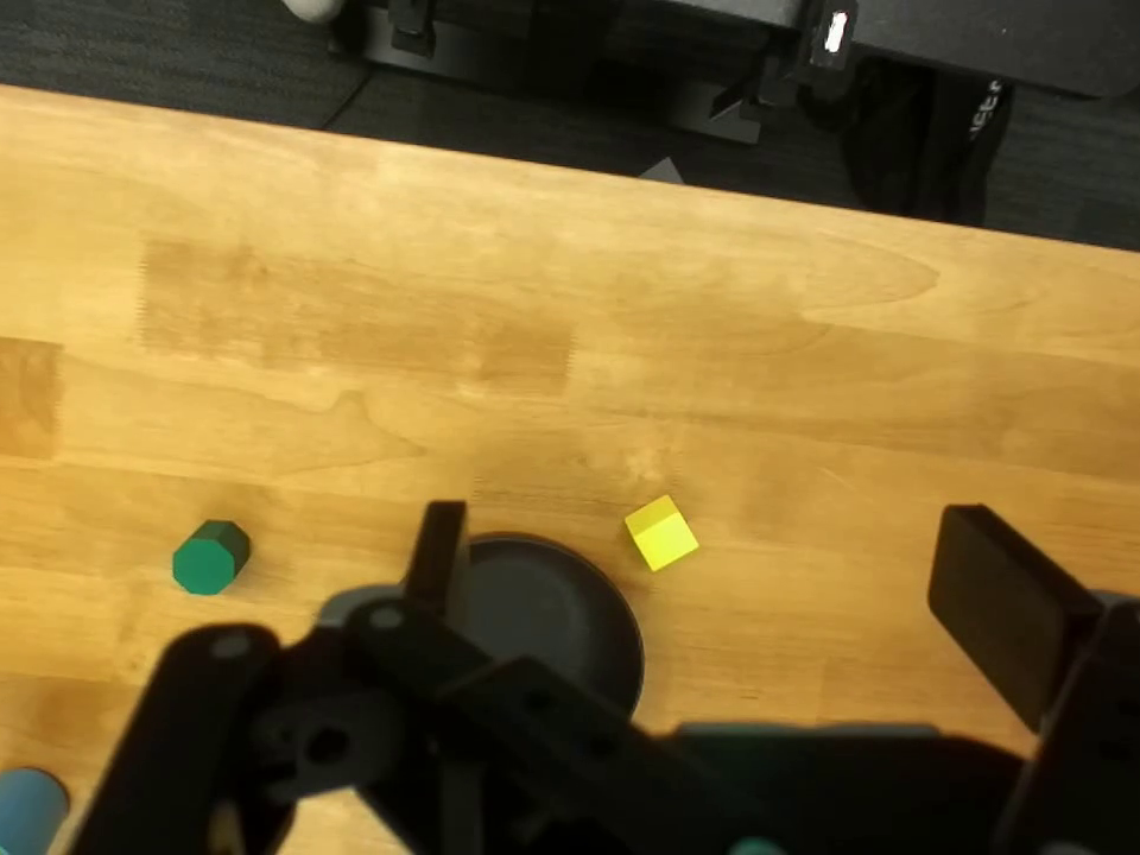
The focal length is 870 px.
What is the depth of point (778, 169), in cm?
136.4
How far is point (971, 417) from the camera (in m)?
0.577
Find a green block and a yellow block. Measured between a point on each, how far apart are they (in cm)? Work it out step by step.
Green block: at (211, 556), depth: about 53.8 cm
Yellow block: at (659, 530), depth: about 55.8 cm
Difference in the image plane: about 28.0 cm
Depth difference = 55.8 - 53.8 = 2.0 cm
Distance = sqrt(difference in the image plane^2 + depth difference^2) = sqrt(28.0^2 + 2.0^2) = 28.1 cm
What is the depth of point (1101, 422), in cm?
58.1
